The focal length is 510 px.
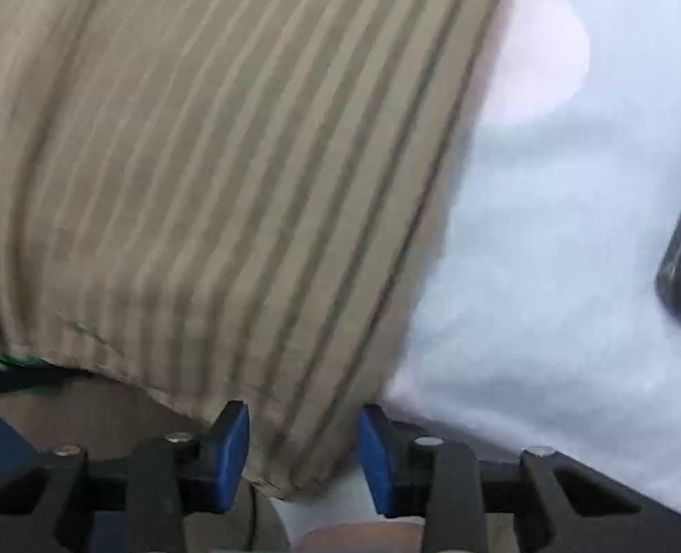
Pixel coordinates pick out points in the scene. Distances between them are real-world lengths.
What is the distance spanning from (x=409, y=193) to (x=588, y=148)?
0.206 ft

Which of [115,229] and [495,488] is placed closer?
[495,488]

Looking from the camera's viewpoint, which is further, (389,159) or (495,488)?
(389,159)

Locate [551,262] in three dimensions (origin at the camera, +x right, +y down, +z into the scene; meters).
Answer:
(0.064, -0.005, 0.149)

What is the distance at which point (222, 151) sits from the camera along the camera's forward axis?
6.19 inches

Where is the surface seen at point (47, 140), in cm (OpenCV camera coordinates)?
(-11.2, -5.4, 17.2)

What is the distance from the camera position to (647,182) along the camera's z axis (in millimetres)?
147

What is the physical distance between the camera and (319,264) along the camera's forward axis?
15.5cm

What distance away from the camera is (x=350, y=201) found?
152 millimetres

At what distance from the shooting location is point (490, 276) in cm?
15.1

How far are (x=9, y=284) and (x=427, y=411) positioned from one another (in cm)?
16.5

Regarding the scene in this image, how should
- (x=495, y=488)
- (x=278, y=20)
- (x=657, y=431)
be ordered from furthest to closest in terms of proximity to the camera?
(x=278, y=20), (x=657, y=431), (x=495, y=488)

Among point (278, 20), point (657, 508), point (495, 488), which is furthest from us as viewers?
point (278, 20)

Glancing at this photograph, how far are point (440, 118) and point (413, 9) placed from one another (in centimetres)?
4.0

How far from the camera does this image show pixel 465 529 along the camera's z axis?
64mm

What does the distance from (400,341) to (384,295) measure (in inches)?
0.59

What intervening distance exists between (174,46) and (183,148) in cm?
4.2

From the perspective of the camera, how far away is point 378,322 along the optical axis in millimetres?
154

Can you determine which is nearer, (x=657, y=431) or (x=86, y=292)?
(x=657, y=431)

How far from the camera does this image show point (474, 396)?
0.15 m

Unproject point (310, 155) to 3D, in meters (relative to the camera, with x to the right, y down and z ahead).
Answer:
(-0.009, -0.037, 0.153)

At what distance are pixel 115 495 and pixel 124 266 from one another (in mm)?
102

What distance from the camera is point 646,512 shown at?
0.06 metres
